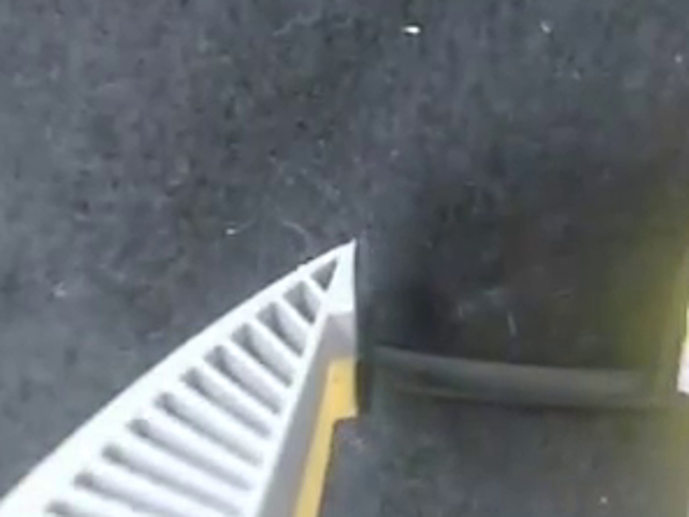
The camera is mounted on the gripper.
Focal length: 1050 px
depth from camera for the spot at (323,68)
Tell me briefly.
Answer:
The camera is separated from the spot at (323,68) by 12.9 cm.
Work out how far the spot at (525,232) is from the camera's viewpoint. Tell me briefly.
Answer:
From the lens, the spot at (525,232) is about 12.7 cm away.
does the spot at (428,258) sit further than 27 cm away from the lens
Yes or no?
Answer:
no
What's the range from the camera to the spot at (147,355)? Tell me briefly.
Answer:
The depth of the spot at (147,355) is 14.0 cm.
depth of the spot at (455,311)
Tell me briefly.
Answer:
The estimated depth of the spot at (455,311) from the camera is 13.1 cm.
